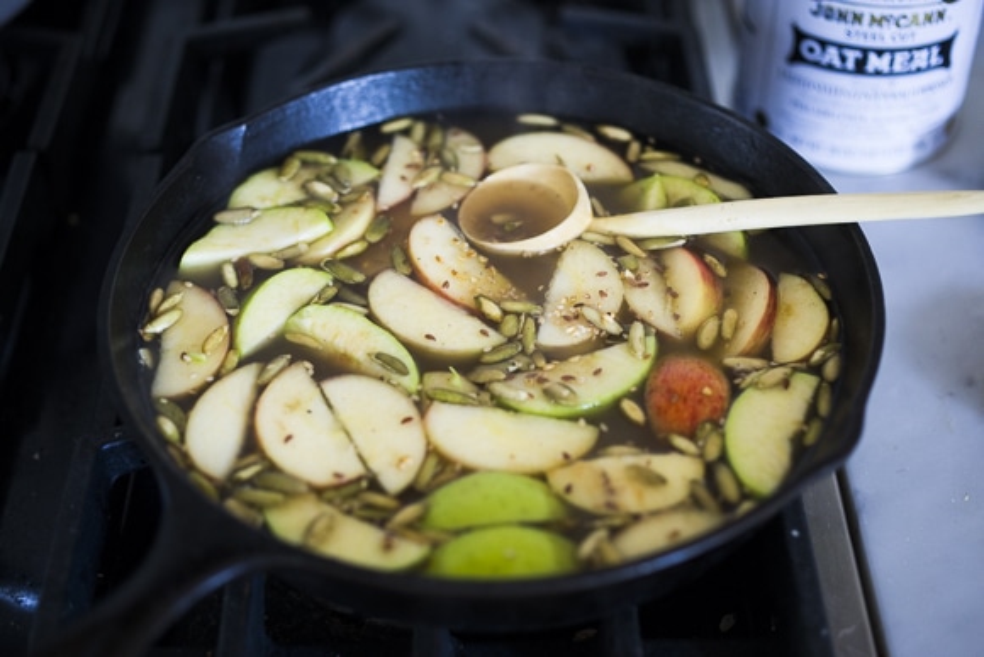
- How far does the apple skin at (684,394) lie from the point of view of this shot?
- Approx. 689 mm
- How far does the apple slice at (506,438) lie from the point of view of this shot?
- Approx. 673 mm
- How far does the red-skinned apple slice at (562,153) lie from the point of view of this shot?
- Approx. 809 mm
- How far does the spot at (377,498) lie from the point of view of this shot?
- Approx. 651 mm
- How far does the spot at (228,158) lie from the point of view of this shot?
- Approx. 777 mm
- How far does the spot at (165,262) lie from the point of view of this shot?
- Approx. 749 mm
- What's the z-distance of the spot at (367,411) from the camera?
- Approx. 683 mm
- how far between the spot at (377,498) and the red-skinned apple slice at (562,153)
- Approx. 232 mm
